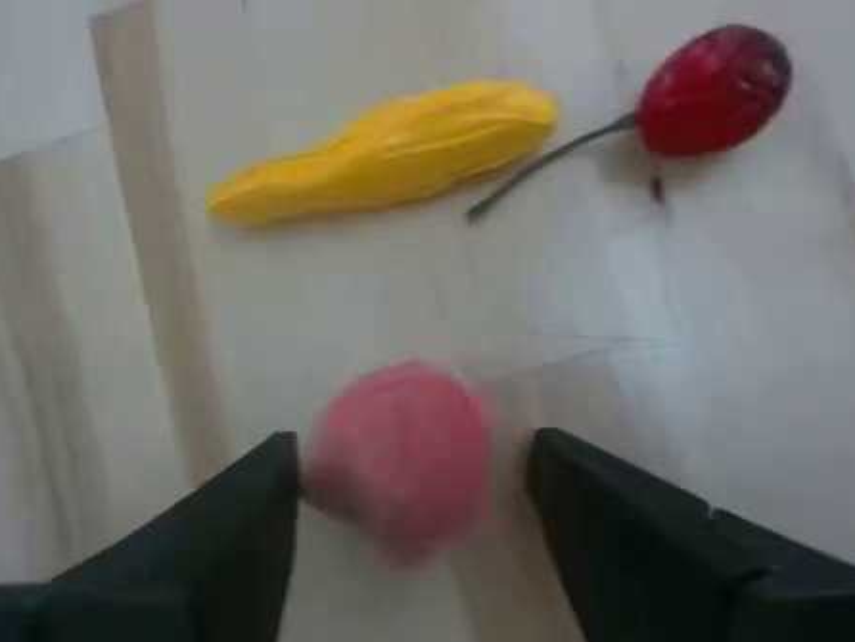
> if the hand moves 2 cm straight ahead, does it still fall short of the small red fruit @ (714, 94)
no
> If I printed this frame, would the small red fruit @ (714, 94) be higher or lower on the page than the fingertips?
higher
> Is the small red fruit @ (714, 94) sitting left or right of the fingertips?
right
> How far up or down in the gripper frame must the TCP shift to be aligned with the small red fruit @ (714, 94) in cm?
up: 5.9 cm
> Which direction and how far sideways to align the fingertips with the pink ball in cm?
left: 0.5 cm
